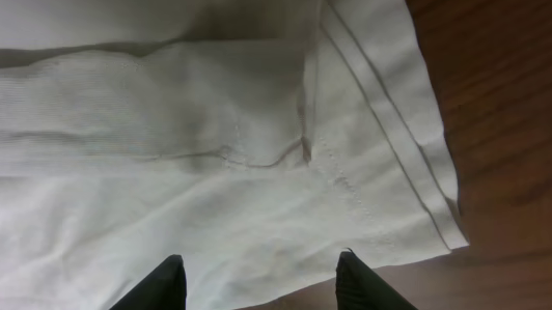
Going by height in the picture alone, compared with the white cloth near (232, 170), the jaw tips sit lower.
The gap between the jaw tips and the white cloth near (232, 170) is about 1.7in.
